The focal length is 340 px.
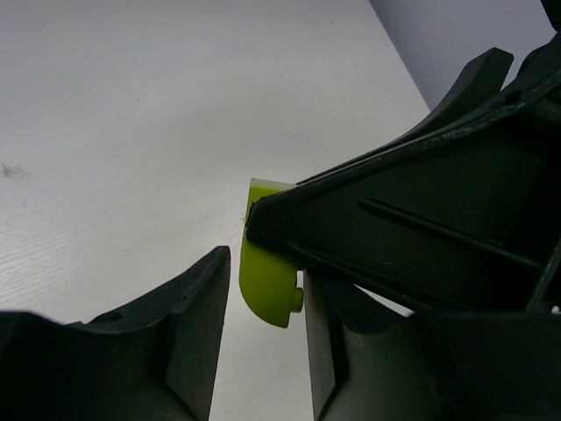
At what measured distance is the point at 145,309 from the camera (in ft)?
0.265

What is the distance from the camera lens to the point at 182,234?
35.5 cm

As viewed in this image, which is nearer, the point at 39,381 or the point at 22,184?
the point at 39,381

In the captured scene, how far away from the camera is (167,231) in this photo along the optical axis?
0.349 metres

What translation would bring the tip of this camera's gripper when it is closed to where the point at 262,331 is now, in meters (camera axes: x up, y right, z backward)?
(-0.106, -0.010, -0.215)

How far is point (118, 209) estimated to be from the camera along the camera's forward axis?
0.333 metres

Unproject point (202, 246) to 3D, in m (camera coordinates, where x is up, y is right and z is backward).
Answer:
(-0.032, -0.079, -0.360)

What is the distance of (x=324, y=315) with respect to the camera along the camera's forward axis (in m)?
0.084

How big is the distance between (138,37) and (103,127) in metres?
0.127

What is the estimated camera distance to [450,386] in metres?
0.030

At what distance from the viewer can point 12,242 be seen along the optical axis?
0.287 meters

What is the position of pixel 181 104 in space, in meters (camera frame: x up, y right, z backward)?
(0.129, -0.110, -0.396)

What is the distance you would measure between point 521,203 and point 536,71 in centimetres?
3.6

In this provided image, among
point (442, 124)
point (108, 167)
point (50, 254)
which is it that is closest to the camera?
point (442, 124)

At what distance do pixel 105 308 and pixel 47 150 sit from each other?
6.21 inches

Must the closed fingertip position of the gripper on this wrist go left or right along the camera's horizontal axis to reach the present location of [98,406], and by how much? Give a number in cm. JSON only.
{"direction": "left", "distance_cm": 2.0}

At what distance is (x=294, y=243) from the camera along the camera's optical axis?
3.97 inches

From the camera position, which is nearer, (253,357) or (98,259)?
(98,259)

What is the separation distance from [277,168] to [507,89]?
0.341 metres

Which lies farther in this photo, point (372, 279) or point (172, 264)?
point (172, 264)

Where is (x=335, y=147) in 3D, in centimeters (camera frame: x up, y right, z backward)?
(9.7, 8.3, -48.6)

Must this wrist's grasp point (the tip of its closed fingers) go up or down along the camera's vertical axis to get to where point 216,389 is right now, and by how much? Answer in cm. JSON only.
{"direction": "down", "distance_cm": 15.0}

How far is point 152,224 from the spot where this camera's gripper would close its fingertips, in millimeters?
229

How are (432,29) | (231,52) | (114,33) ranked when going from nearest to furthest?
(114,33), (231,52), (432,29)

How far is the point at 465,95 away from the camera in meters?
0.134

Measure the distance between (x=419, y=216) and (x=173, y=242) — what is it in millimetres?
291

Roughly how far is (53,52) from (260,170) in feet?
0.814
